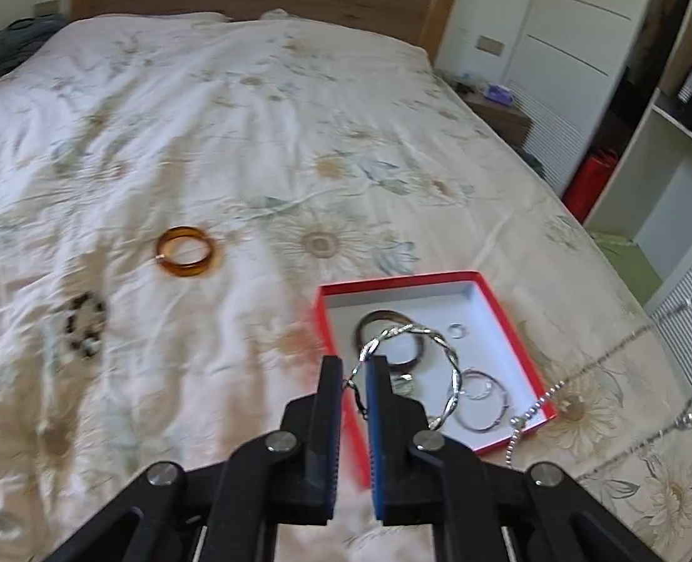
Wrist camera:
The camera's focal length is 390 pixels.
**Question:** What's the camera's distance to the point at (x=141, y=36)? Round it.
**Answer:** 102 centimetres

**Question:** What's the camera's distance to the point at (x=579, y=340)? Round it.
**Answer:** 46 centimetres

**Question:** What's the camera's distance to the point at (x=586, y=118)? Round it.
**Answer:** 135 centimetres

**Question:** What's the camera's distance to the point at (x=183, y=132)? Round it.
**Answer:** 60 centimetres

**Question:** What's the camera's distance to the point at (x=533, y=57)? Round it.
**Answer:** 162 centimetres

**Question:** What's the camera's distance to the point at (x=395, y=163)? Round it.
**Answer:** 70 centimetres

